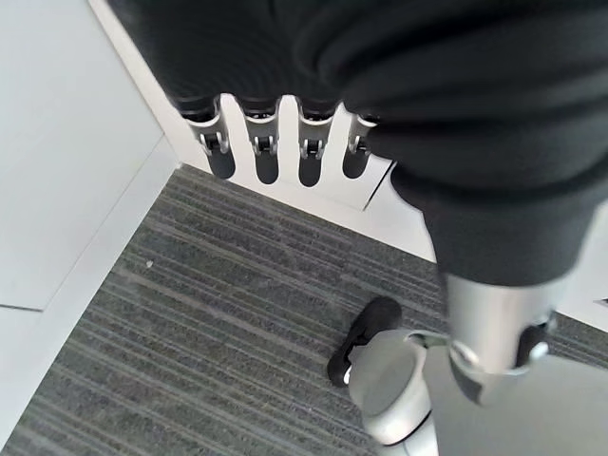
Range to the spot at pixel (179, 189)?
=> Around 64.9 cm.
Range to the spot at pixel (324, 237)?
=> Around 63.6 cm.
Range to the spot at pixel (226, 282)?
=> Around 59.5 cm.
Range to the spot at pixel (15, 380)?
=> Around 47.8 cm.
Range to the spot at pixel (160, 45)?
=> Around 6.6 cm.
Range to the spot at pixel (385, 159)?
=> Around 6.7 cm.
